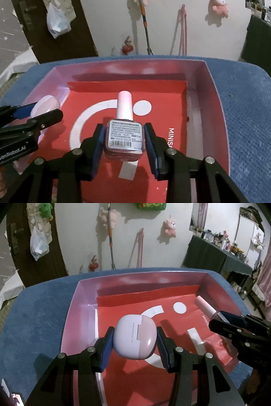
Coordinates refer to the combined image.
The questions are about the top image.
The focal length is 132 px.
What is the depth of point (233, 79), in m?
0.226
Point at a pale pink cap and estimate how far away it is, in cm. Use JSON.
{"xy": [124, 105], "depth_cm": 13.6}
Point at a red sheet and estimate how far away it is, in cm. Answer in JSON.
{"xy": [166, 116], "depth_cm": 20.2}
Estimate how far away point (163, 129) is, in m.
0.188
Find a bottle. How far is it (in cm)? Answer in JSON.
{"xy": [125, 133], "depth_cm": 10.5}
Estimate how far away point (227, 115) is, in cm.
17.4
